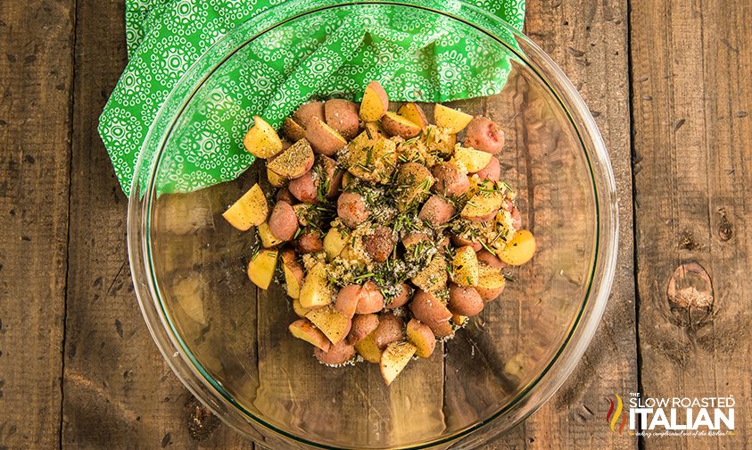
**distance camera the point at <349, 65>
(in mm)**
about 600 mm

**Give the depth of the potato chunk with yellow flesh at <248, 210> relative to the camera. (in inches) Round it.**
about 23 in

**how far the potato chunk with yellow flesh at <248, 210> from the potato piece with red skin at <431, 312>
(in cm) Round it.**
about 13 cm

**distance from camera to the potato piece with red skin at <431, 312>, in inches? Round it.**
about 22 in

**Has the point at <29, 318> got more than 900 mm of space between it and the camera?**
no

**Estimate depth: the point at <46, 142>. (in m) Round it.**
about 0.63 m

